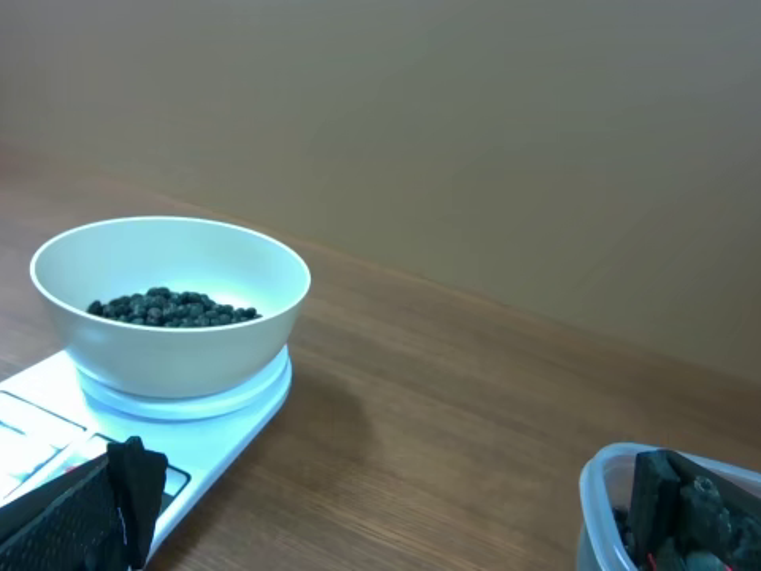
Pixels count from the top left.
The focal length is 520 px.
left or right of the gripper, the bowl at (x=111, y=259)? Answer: Looks like left.
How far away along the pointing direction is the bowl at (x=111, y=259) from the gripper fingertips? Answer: 271 mm along the approach axis.
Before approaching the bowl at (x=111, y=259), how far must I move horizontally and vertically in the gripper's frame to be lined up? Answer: The alignment correction needed for the bowl at (x=111, y=259) in the gripper's frame is 209 mm to the left and 66 mm down.
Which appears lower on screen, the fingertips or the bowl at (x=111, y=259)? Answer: The fingertips are lower in the shot.
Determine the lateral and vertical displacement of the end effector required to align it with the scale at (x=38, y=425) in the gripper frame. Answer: Go 209 mm to the left and 126 mm down.
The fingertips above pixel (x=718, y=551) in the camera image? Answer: Yes.
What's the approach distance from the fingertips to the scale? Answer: Something like 161 mm.
